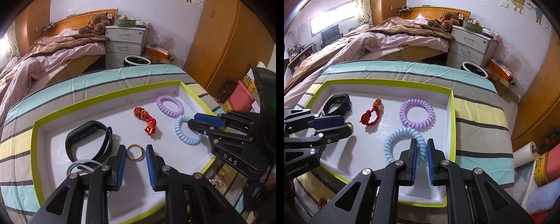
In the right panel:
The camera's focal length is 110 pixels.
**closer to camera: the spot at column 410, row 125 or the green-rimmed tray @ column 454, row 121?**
The green-rimmed tray @ column 454, row 121 is the nearer one.

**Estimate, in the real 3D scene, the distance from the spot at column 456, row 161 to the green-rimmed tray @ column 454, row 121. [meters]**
Around 0.053 m.

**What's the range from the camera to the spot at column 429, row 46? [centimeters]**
78.5 cm from the camera.

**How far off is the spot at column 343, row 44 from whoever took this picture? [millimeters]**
It's 707 mm away.

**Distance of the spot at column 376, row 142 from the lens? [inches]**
It's about 5.1 in away.

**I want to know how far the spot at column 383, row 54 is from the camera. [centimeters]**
Depth: 60.7 cm.

